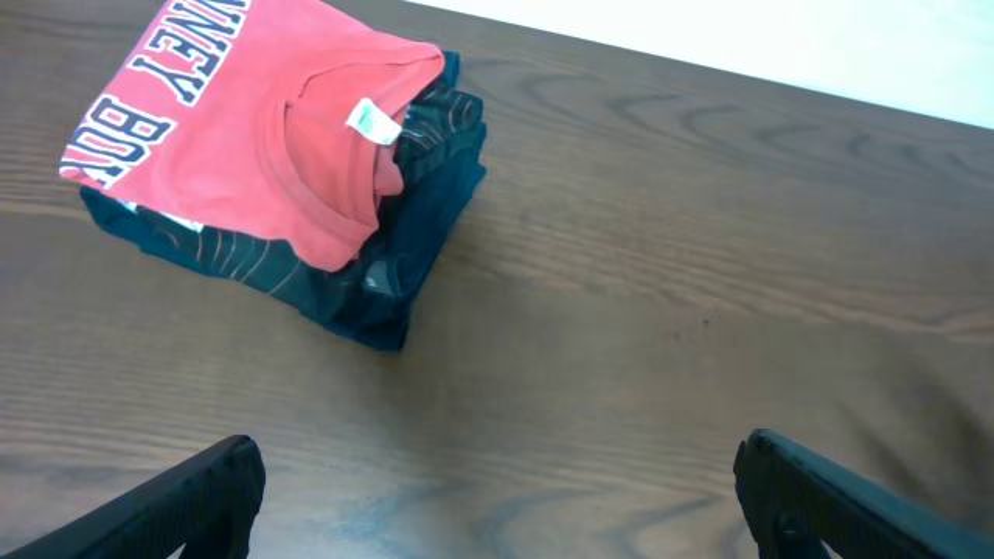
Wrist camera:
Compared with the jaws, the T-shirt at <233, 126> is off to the left.
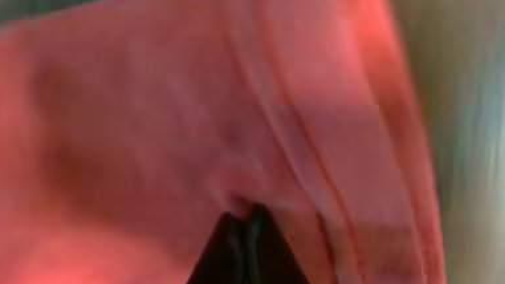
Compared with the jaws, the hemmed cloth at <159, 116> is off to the left.
